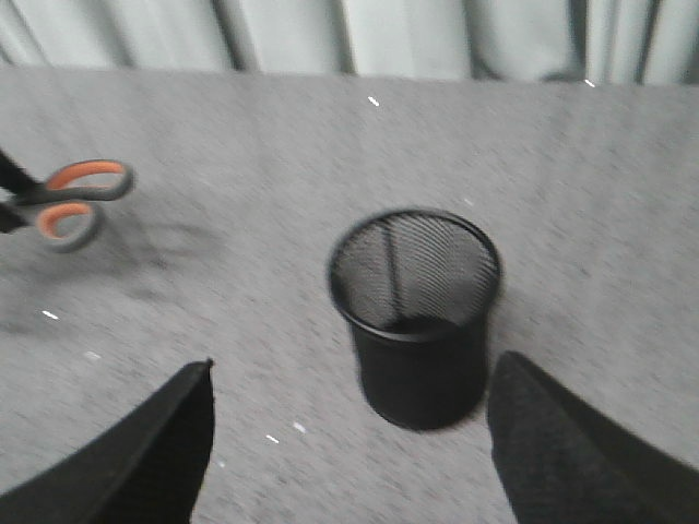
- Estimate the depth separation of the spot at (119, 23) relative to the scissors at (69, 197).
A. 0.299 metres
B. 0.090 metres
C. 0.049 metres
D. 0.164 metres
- A.
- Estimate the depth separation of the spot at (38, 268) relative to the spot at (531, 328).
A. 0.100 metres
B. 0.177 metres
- A.
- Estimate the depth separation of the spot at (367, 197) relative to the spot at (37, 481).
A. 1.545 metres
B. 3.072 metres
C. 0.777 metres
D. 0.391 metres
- D.
